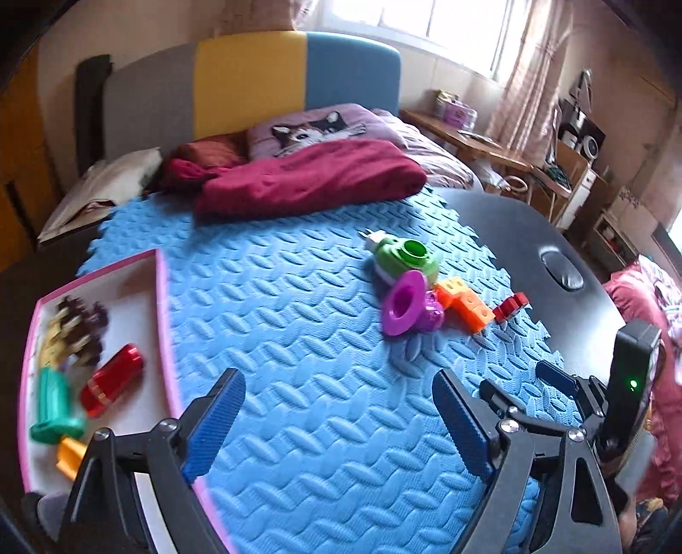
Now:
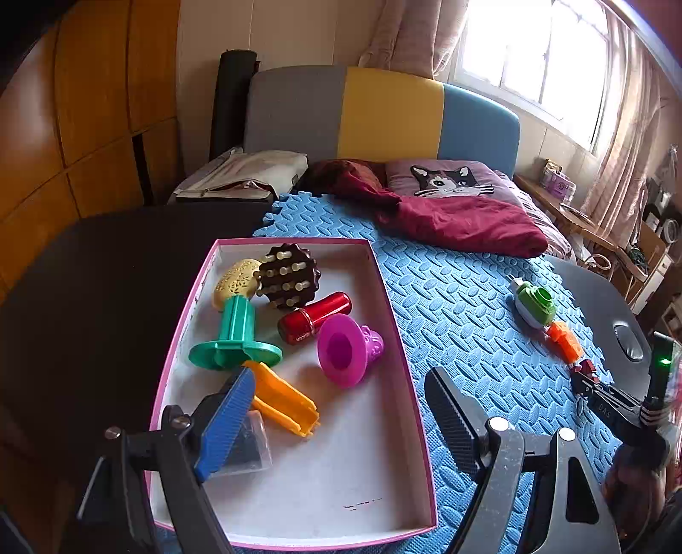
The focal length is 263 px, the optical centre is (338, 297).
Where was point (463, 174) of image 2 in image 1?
[332, 120]
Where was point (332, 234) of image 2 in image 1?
[144, 246]
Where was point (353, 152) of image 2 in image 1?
[212, 129]
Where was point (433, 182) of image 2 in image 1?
[295, 137]
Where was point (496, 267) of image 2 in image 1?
[353, 222]
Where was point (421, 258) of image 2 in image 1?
[240, 242]
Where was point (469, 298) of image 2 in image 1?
[301, 281]
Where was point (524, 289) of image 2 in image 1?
[383, 247]
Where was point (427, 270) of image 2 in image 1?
[245, 257]
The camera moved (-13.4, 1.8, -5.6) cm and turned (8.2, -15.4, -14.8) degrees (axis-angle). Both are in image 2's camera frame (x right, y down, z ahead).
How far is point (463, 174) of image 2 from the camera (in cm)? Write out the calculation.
In image 1: (332, 120)
Lens distortion: too large to triangulate
Depth ~ 71.8 cm
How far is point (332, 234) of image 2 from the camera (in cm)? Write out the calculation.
In image 1: (144, 246)
Lens distortion: too large to triangulate
Depth ~ 37.1 cm
